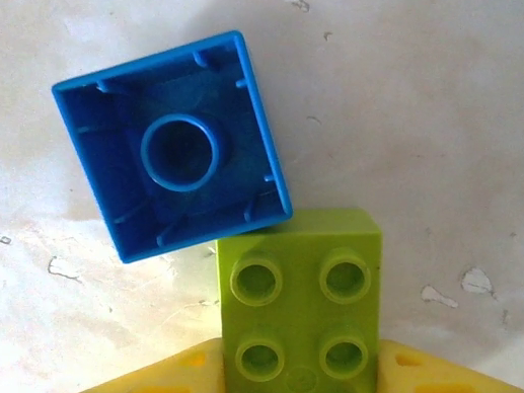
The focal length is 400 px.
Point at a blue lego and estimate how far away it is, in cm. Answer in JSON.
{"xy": [179, 162], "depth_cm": 8.6}
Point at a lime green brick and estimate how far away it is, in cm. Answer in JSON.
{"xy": [299, 279], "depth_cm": 7.7}
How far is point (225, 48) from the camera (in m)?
0.068
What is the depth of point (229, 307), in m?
0.078
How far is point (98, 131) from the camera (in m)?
0.072
